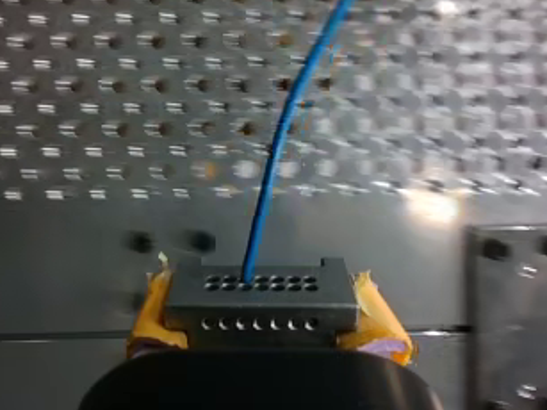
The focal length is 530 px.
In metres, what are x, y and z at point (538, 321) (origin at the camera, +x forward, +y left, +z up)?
(0.266, -0.129, -0.057)

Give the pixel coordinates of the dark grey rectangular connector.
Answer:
(261, 295)

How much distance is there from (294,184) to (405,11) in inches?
3.76

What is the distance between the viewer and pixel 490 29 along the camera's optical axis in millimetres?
259

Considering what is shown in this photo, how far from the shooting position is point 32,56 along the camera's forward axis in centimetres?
24.7

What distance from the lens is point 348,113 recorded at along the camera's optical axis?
10.15 inches

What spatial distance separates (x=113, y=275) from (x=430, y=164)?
16.2 centimetres

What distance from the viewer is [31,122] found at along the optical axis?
249 millimetres

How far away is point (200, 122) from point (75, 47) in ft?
0.219

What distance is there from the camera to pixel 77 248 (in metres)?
0.255

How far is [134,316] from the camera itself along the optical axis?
258 mm

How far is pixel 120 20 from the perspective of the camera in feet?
0.815

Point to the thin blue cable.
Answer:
[277, 157]

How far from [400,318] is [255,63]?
0.142 meters

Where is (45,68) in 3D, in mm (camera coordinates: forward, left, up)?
(250, 107, 64)

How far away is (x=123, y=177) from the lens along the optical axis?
0.254 metres
